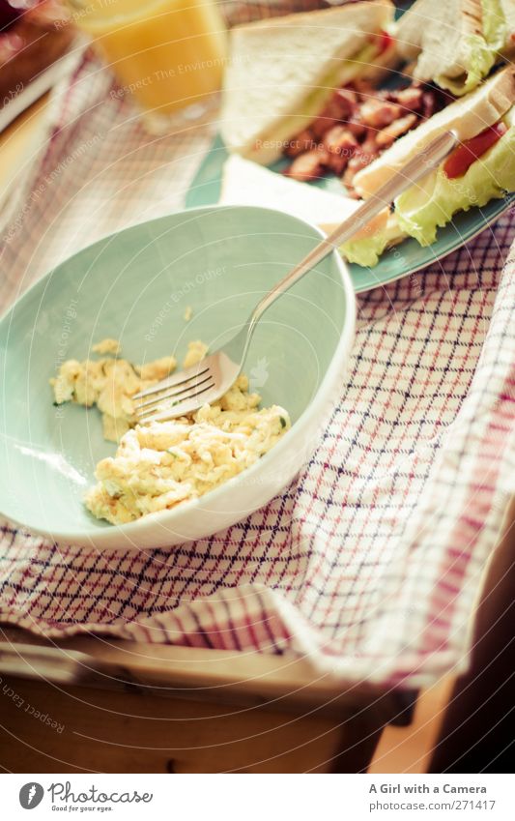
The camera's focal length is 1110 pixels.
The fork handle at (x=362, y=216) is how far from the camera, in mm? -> 463
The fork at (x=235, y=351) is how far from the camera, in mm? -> 487
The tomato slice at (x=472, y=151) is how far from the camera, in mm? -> 493
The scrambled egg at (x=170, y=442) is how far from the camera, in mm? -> 457
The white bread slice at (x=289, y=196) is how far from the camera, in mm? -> 545
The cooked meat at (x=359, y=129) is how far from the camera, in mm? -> 542
